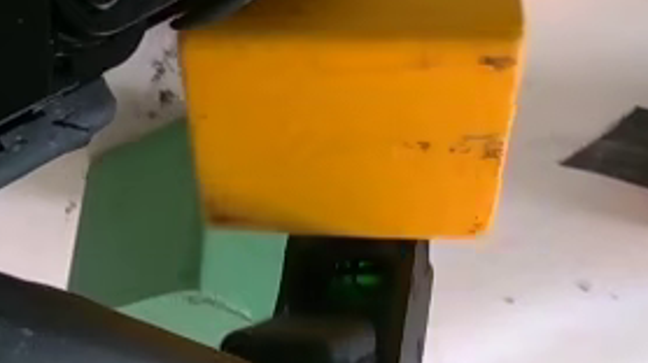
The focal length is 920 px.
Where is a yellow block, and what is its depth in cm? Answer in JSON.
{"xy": [350, 101], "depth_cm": 12.1}
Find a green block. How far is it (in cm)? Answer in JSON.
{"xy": [148, 259], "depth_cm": 21.4}
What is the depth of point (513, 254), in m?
0.27
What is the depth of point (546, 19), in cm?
18.7
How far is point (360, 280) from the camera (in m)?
0.14
